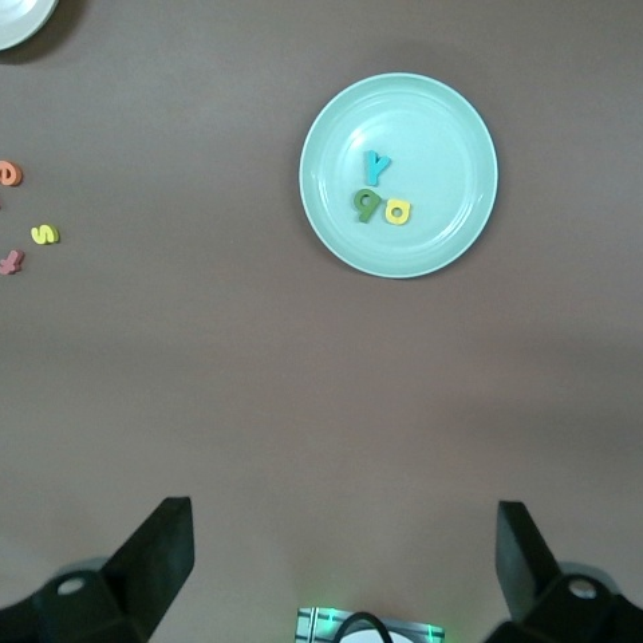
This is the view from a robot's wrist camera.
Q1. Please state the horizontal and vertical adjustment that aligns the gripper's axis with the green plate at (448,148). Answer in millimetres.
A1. 80 millimetres to the right, then 195 millimetres up

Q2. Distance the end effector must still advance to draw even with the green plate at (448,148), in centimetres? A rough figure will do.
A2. 39 centimetres

